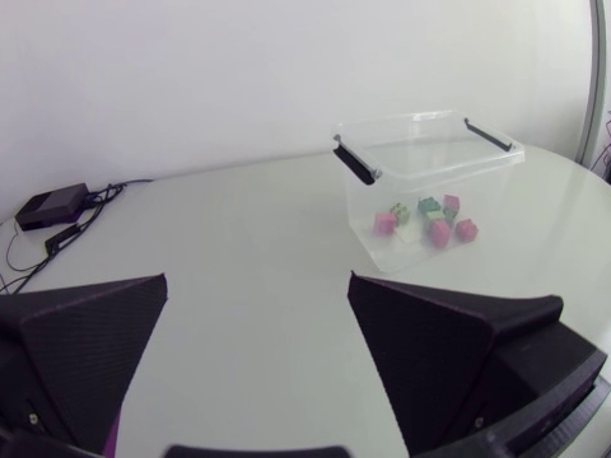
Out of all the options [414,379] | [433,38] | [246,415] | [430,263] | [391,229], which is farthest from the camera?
[433,38]

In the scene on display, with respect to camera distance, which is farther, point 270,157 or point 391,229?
point 270,157

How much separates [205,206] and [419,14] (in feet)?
2.355

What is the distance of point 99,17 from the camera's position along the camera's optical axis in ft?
1.314

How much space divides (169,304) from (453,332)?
0.416m

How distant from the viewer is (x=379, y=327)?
89 mm

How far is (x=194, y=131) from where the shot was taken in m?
0.646

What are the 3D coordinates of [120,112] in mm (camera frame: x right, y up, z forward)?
(-453, 289, 566)

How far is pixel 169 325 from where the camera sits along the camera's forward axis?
0.360 m

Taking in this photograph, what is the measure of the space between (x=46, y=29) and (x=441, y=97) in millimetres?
1089

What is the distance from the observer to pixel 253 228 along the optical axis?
520mm

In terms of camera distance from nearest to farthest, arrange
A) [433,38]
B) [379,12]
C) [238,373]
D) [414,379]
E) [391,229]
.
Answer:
[414,379], [238,373], [391,229], [379,12], [433,38]

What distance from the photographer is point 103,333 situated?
2.23 inches

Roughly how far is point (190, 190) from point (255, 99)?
10.57 inches

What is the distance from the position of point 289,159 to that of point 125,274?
480mm

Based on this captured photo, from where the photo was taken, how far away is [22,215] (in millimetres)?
513

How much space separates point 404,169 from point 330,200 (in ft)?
0.527

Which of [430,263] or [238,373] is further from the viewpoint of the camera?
[430,263]

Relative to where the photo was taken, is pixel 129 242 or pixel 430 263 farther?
pixel 129 242

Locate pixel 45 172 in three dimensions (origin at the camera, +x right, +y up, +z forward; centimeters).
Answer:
(-77.8, 16.0, 59.6)

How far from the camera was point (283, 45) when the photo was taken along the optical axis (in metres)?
0.558

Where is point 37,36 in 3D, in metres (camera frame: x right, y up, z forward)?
(-0.656, 0.488, 0.357)

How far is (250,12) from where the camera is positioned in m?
0.494
